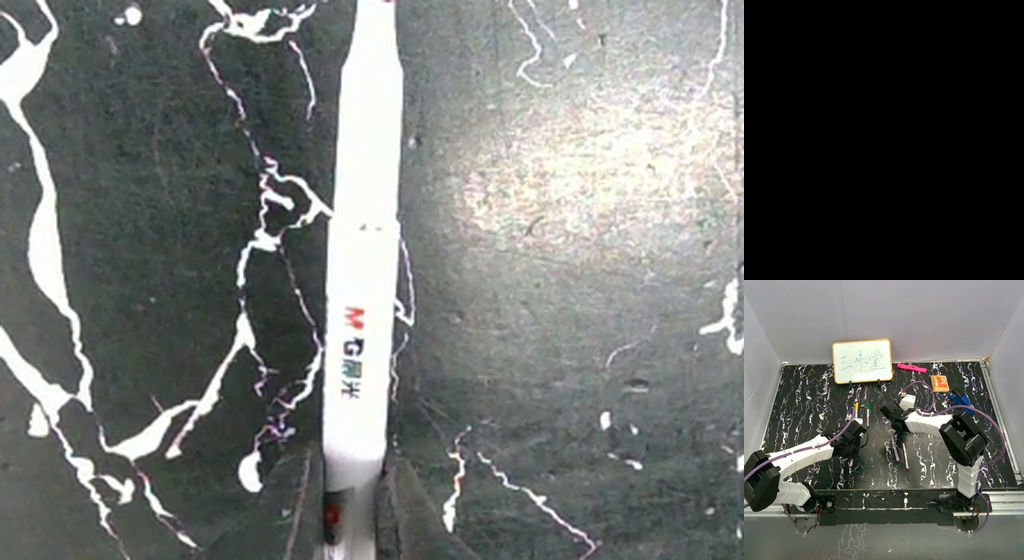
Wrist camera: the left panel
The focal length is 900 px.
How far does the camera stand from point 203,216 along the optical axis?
16.7 cm

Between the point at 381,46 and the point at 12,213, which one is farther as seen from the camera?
the point at 12,213

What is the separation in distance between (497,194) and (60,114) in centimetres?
8.0

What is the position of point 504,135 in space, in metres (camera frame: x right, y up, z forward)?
(0.024, 0.026, 0.163)

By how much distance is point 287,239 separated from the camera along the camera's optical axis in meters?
0.168

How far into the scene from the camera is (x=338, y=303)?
127mm

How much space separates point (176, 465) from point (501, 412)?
0.069 m

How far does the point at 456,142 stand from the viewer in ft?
0.535

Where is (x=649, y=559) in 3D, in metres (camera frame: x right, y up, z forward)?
(0.062, -0.062, 0.195)

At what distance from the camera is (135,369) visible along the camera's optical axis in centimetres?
17.7

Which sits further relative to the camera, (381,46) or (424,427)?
(424,427)

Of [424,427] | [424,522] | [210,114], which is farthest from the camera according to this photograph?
[424,427]

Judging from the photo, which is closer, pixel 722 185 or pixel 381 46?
pixel 381 46

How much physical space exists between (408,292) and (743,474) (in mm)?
83

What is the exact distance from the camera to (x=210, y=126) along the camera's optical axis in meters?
0.161

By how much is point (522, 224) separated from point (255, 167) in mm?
50

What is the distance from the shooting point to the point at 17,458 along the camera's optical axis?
18.3 centimetres

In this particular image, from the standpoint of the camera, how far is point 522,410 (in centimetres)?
18.2

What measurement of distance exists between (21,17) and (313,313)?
0.073 m

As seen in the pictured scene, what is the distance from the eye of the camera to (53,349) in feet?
0.575

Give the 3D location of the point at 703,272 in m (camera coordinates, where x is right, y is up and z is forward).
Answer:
(0.064, 0.001, 0.172)

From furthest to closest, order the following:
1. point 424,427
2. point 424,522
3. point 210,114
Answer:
point 424,427, point 210,114, point 424,522
